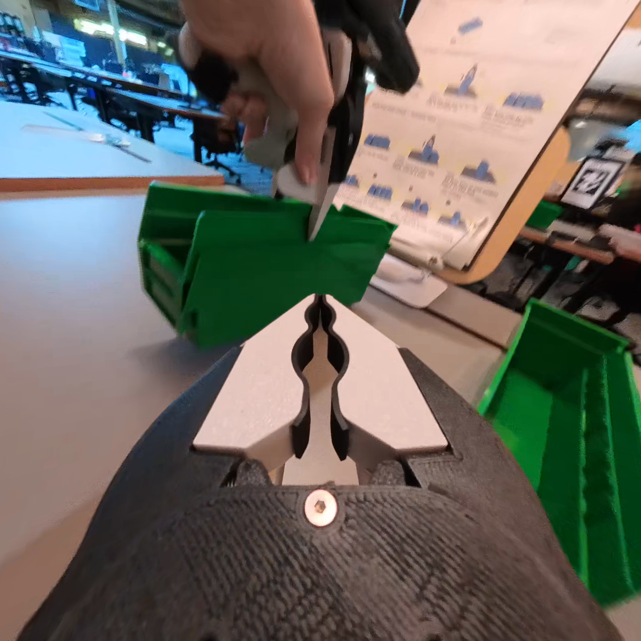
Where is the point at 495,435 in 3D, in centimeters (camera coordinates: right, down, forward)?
(4.3, 2.8, 6.7)

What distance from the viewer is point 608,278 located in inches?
53.84

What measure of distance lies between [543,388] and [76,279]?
0.658 m

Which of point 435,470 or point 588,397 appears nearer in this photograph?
point 435,470

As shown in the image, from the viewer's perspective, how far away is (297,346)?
9.7cm

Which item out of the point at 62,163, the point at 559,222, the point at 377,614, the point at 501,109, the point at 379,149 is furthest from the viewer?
the point at 559,222

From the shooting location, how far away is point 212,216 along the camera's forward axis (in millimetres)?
193

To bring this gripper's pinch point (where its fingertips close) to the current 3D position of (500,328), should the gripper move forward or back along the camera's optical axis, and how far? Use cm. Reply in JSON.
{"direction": "forward", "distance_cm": 33.8}

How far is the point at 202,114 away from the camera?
282.3 cm

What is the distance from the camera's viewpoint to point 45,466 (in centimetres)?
19.4

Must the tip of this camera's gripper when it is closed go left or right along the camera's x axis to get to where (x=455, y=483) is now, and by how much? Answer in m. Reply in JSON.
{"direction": "right", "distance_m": 0.029}

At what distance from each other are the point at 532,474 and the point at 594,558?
110 millimetres

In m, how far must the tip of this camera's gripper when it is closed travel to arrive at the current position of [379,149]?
0.424

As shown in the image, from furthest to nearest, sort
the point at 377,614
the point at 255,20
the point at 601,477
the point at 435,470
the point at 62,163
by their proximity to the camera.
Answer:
1. the point at 62,163
2. the point at 601,477
3. the point at 255,20
4. the point at 435,470
5. the point at 377,614

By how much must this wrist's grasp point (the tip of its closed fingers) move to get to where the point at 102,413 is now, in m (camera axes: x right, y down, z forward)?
(-0.188, 0.095, 0.079)

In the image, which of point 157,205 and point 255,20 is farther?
point 157,205

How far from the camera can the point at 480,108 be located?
39.3 centimetres

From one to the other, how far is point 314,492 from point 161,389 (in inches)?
10.29

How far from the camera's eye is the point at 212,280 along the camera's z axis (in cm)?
22.1

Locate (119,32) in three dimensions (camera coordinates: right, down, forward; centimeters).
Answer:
(-337.5, -482.9, 450.5)

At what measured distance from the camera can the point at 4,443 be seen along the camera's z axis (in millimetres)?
200

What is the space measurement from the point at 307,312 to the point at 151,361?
9.69 inches

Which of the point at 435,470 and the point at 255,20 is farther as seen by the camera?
the point at 255,20

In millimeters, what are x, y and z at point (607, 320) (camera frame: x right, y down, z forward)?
(2009, 1, 1883)

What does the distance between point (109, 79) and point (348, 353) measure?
16.180 ft

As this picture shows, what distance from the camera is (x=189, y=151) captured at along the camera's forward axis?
3.941 m

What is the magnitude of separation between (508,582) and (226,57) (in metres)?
0.245
